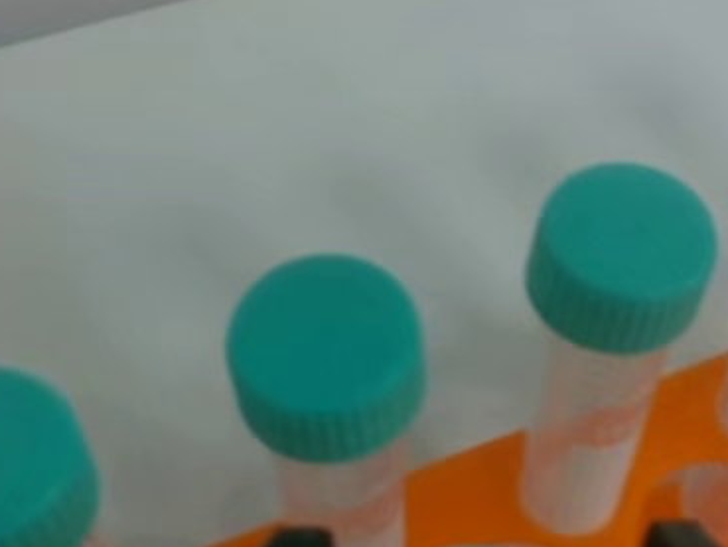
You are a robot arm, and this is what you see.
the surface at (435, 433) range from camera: 269 millimeters
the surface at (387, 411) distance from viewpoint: 128 millimeters
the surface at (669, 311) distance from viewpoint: 136 millimeters
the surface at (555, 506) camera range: 180 millimeters
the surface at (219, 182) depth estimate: 317 millimeters
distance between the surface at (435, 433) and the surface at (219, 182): 93 millimeters
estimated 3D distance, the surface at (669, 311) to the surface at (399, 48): 222 millimeters
